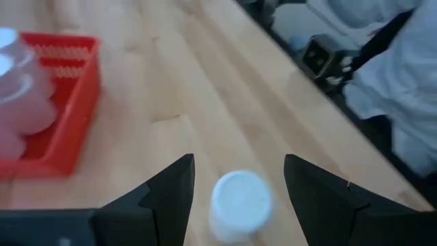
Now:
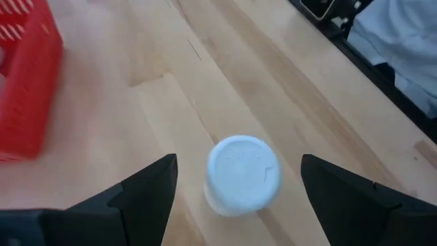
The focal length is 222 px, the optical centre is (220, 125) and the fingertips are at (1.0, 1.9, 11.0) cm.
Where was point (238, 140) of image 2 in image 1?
[240, 174]
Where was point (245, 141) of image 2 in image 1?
[246, 176]
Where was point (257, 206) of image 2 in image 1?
[252, 228]
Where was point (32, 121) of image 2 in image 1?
[73, 145]
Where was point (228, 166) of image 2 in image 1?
[230, 195]
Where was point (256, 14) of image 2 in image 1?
[262, 70]
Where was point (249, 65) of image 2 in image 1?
[254, 112]
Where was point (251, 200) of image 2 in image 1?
[247, 224]
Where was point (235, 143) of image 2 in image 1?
[237, 177]
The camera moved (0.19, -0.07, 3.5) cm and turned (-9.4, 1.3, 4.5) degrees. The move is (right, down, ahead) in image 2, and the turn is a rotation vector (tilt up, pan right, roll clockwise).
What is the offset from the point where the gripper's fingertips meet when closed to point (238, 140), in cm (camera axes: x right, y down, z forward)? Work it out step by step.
Same point in image 1: (240, 174)
Lens distortion: small
Corrected for the turn = (240, 174) rotated by (9.4, -1.3, -4.5) degrees = (237, 135)
Shift in y = 135 − 140 = -5 px, too small to triangulate
Depth ≈ 12.2 cm
Right of the camera = (x − centre x) × depth / focal length = (238 − 220) × 12.2 / 222 = 1.0 cm
Down from the camera = (y − centre y) × depth / focal length = (140 − 125) × 12.2 / 222 = 0.8 cm
Offset = (right, down, depth) − fingertips = (1.0, 0.8, 12.2) − (1.0, 1.9, 11.0) = (0.0, -1.1, 1.2) cm
If I closed now, would that point be between the fingertips? no
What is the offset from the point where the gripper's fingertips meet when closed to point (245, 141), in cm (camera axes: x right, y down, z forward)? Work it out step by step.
Same point in image 1: (246, 176)
Lens distortion: small
Corrected for the turn = (246, 176) rotated by (9.4, -1.3, -4.5) degrees = (243, 137)
Shift in y = 137 − 141 = -4 px, too small to triangulate
Depth ≈ 12.2 cm
Right of the camera = (x − centre x) × depth / focal length = (245 − 220) × 12.2 / 222 = 1.4 cm
Down from the camera = (y − centre y) × depth / focal length = (141 − 125) × 12.2 / 222 = 0.9 cm
Offset = (right, down, depth) − fingertips = (1.4, 0.9, 12.2) − (1.0, 1.9, 11.0) = (0.4, -1.0, 1.2) cm
If I closed now, would that point be between the fingertips? no
